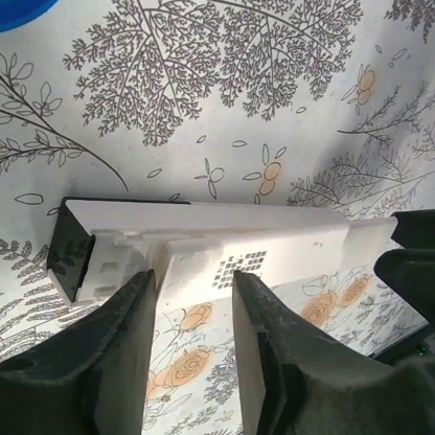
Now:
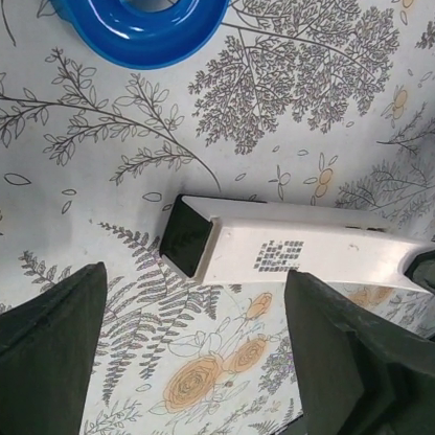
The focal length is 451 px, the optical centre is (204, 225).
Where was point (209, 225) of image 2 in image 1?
[91, 240]
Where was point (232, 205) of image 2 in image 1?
[139, 210]
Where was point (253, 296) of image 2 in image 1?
[187, 307]
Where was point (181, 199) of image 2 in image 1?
[65, 203]
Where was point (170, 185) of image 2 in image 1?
[54, 184]
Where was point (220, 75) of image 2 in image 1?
[109, 46]
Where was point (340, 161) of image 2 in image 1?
[290, 153]
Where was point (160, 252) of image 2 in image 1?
[48, 265]
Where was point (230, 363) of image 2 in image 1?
[165, 377]
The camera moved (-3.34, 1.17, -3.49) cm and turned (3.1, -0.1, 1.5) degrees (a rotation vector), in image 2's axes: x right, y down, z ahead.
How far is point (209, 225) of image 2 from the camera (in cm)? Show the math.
In image 1: (91, 240)
Lens distortion: small
With the camera's turn undone = (91, 240) rotated by (-3.1, 0.1, -1.5) degrees = (92, 267)
Shift in x = 92 - 209 = -117 px
Pixels from centre = 92 - 204 = -112 px
Depth = (focal length * move right - pixels from centre * move ahead) / shift = (451 * (-3.34) - (-112) * (-3.49)) / (-117) = (-1506.34 - 390.88) / (-117) = -1897.22 / (-117) = 16.2 cm
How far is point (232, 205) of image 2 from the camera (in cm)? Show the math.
In image 1: (139, 210)
Lens distortion: small
With the camera's turn undone = (139, 210) rotated by (-3.1, 0.1, -1.5) degrees = (140, 236)
Shift in x = 140 - 232 = -92 px
Pixels from centre = 140 - 204 = -64 px
Depth = (focal length * move right - pixels from centre * move ahead) / shift = (451 * (-3.34) - (-64) * (-3.49)) / (-92) = (-1506.34 - 223.36) / (-92) = -1729.7 / (-92) = 18.8 cm
